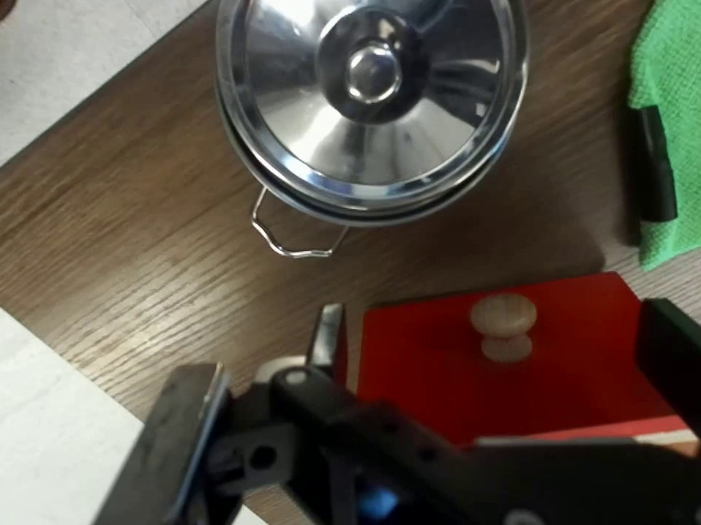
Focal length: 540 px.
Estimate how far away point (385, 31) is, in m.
0.18
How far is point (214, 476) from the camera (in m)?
0.10
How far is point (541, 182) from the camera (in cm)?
22.2
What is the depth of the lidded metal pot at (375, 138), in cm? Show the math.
Real size: about 10.8 cm
Edges: (225, 128), (513, 128)
Size in the image = 513 - 225 = 288 px
Depth = focal length * real size / size in the image = 540 * 10.8 / 288 = 20.2 cm
